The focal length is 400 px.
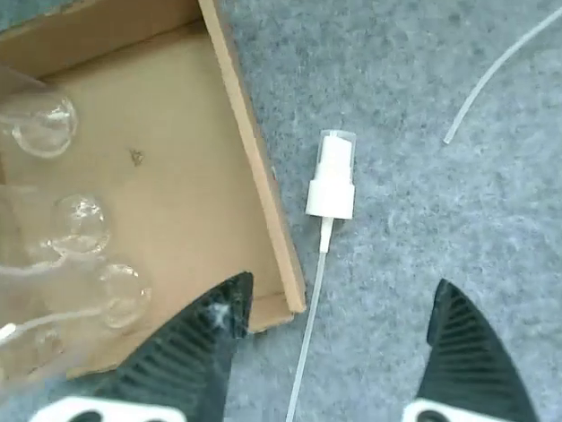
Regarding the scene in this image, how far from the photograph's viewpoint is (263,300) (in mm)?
206

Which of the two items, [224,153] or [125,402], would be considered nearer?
[125,402]

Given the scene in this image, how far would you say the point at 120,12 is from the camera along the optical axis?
0.19 m

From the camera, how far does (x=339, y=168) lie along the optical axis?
0.616ft

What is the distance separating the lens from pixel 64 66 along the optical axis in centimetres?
21.8

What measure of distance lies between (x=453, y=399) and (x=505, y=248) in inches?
5.51

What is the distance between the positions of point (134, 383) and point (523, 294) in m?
0.18

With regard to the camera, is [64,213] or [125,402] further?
[64,213]

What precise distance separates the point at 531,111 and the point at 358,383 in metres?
0.16

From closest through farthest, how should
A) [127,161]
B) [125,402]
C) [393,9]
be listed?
[125,402] < [393,9] < [127,161]

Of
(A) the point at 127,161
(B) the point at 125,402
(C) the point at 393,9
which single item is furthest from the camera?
(A) the point at 127,161

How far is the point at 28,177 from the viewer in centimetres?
22.9

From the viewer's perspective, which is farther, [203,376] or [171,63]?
[171,63]

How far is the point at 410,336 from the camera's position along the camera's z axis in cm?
20.3

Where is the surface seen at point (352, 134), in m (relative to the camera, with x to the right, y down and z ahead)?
(0.036, -0.038, 0.202)

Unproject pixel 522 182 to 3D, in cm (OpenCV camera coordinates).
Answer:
(11.6, -1.4, 19.2)

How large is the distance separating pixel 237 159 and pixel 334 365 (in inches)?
4.67

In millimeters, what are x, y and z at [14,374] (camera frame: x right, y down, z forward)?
(-128, 79, 197)

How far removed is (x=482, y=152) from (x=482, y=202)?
0.02 m

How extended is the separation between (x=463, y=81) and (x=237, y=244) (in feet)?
0.46

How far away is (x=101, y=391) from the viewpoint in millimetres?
81

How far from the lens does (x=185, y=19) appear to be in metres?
0.20

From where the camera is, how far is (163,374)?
8.7cm
